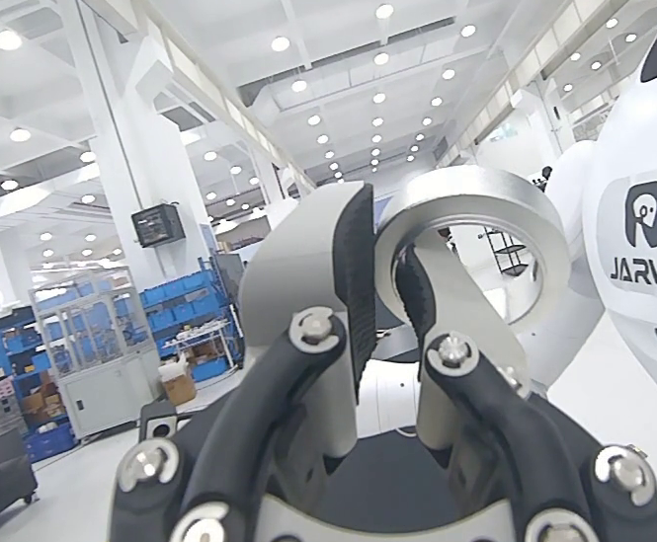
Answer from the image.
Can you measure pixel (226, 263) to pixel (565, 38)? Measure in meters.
Between pixel (226, 263) and pixel (565, 38), the distance is 6.65 m.
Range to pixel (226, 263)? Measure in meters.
The camera is separated from pixel (226, 263) by 7.15 m.
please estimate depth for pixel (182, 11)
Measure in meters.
Relative to the camera, pixel (182, 11) sits at a depth of 6.77 m.
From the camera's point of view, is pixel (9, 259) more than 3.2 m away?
yes
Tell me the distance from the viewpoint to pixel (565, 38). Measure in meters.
Seen from the camera, pixel (565, 38) lies at a depth of 7.24 m.
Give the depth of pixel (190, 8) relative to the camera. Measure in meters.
The distance from the camera to pixel (190, 8) is 6.72 m.
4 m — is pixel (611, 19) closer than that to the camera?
no
